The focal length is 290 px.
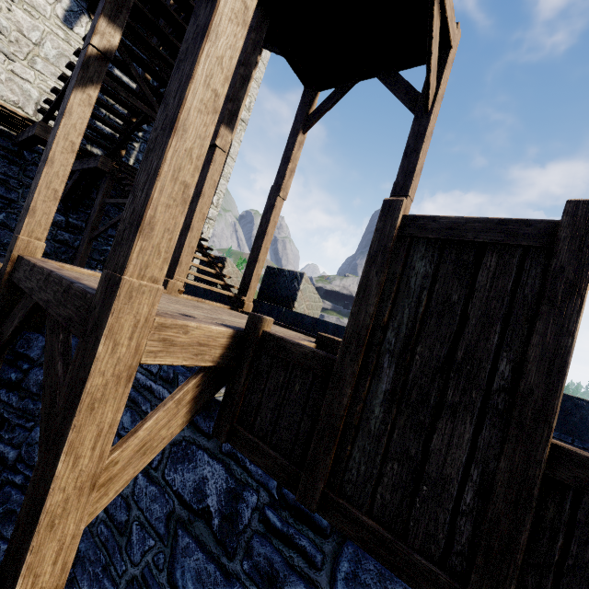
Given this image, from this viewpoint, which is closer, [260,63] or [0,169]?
[0,169]

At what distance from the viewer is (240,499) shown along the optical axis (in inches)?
94.0

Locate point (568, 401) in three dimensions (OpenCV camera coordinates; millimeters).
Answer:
(3662, 1434, 3939)

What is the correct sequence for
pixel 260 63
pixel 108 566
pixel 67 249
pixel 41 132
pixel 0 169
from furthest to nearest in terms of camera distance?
pixel 260 63 > pixel 67 249 > pixel 0 169 > pixel 41 132 > pixel 108 566

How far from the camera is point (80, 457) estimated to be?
1749 millimetres

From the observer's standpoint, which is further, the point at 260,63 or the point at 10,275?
the point at 260,63

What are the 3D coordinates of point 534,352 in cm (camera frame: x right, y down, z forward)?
(121, 29, 149)

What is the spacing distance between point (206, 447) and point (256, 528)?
0.79 meters

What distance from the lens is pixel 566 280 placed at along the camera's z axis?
4.85ft

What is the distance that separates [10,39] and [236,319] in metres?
10.6

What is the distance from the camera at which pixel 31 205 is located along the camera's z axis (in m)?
3.58

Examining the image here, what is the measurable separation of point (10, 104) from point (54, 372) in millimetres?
10233

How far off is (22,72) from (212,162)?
25.3ft

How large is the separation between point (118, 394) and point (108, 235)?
34.7 feet

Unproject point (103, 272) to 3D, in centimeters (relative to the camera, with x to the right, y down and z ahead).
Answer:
(-124, -14, 191)

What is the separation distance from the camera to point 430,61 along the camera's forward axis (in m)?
4.77

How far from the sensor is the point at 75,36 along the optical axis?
349 inches

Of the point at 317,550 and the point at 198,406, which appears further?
the point at 198,406

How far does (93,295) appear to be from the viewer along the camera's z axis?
6.72ft

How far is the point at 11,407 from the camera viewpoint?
417 centimetres

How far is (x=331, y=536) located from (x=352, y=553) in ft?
0.49

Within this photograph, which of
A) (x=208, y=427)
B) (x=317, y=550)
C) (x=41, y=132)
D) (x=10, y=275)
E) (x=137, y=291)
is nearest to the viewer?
(x=137, y=291)

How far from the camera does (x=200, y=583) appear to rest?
2428 mm
